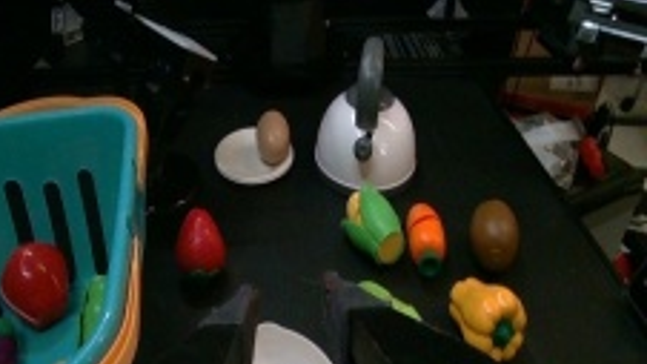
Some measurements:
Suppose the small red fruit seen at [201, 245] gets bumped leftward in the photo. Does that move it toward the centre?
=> no
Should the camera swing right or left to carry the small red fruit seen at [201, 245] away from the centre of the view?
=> right
